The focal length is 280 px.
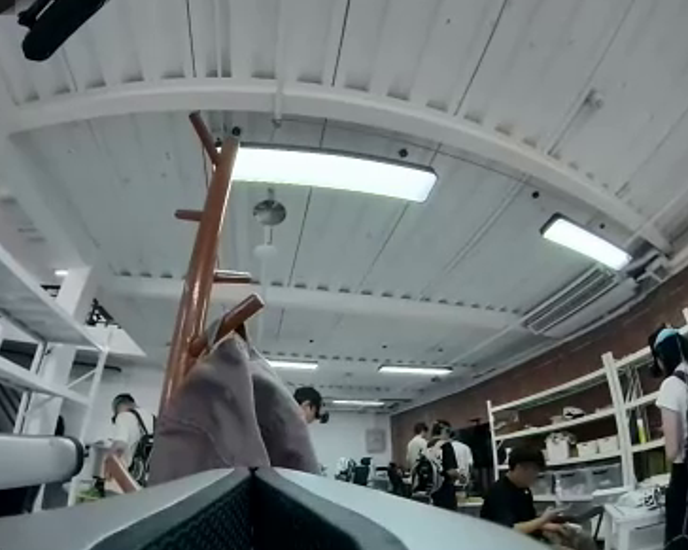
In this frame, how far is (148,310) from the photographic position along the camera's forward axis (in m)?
3.18

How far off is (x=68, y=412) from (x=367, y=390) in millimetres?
5923

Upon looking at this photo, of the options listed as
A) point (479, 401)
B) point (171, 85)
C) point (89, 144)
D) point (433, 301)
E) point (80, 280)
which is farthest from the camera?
point (479, 401)

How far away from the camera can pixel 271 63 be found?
1.38 metres

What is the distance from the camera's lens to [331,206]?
2.27 meters

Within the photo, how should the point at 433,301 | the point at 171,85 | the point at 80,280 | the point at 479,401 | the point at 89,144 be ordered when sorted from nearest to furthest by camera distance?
the point at 171,85
the point at 89,144
the point at 80,280
the point at 433,301
the point at 479,401

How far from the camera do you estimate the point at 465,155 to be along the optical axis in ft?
6.49

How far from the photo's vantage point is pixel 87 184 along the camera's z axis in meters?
1.66

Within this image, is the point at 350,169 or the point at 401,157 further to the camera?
the point at 401,157

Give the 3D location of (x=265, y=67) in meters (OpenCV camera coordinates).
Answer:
(-0.342, -1.136, 1.388)

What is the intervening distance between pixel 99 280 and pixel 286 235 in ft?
6.46

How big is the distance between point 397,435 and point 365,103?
6403 millimetres

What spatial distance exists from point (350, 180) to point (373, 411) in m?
5.36

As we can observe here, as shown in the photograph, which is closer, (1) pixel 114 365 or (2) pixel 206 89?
(2) pixel 206 89

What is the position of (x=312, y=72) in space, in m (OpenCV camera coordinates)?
(-0.104, -1.100, 1.458)

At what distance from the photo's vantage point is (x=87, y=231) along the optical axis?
6.622ft

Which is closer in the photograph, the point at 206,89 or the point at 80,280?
the point at 206,89

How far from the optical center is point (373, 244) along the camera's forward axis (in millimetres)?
2678

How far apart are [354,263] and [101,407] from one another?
4951 millimetres

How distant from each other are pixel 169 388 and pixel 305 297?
2.89m

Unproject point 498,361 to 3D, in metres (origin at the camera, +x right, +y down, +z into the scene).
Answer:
(2.934, 1.485, 5.217)

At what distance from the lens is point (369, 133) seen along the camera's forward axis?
179.9 cm

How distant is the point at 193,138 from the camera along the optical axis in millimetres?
1625
